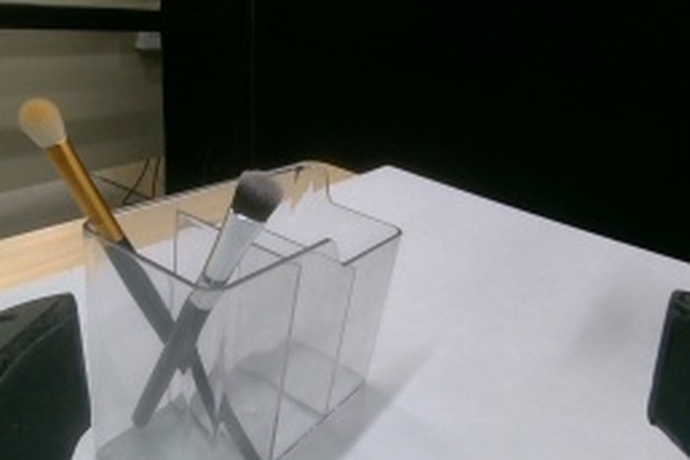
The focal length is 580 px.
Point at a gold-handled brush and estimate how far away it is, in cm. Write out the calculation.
Position in the image: (73, 177)
Edge pixels: (29, 99), (102, 233)
Apparent size = √((102 - 29)² + (233 - 99)²) = 153 px
Actual size ≈ 4.4 cm
Depth = focal length × actual size / apparent size = 580 × 4.4 / 153 = 16.7 cm
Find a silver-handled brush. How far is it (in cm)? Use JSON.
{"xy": [228, 244], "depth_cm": 15.2}
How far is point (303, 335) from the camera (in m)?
0.216
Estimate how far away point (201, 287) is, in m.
0.162
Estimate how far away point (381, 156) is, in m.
1.336
